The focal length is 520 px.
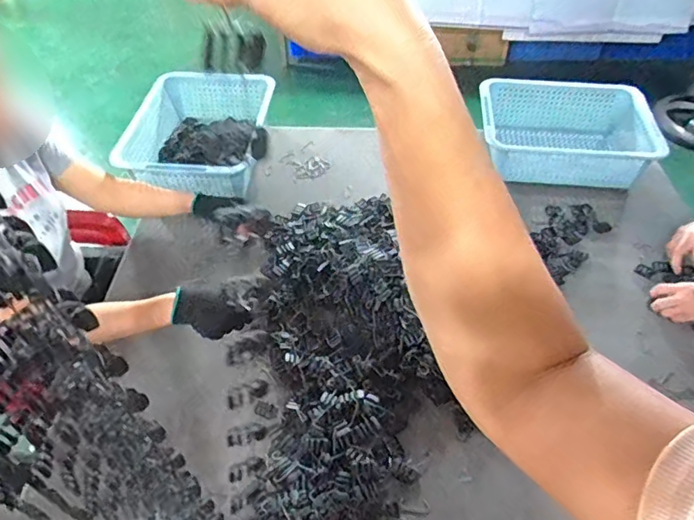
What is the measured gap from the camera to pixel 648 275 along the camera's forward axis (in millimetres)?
1066

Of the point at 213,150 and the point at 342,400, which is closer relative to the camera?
the point at 342,400

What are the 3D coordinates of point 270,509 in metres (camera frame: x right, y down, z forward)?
(-0.105, 0.347, 0.729)

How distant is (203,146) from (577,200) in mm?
914

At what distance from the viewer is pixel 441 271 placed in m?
0.275

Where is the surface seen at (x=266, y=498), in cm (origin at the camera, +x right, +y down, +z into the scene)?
(-11.3, 33.7, 74.3)

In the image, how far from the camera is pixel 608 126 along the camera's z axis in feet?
4.383

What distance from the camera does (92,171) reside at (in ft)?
3.448

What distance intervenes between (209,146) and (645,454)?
1193 mm

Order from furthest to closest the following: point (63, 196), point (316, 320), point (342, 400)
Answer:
1. point (63, 196)
2. point (316, 320)
3. point (342, 400)

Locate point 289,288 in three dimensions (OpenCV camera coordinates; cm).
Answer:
(-11.0, 5.5, 99.4)

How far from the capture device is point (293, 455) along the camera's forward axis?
78.5 cm

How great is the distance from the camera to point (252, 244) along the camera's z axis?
1091mm

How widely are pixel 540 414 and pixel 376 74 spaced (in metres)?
0.194

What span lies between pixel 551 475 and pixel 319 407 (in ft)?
1.921

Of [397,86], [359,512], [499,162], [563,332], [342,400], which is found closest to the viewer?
[397,86]

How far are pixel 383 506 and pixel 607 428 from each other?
0.575m

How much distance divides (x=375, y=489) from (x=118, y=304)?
510 millimetres

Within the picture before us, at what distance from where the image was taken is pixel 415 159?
249mm

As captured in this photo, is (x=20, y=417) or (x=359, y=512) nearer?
(x=20, y=417)

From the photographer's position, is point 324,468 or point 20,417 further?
point 324,468

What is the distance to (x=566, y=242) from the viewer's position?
3.702 ft

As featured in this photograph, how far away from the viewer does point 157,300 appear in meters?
0.878
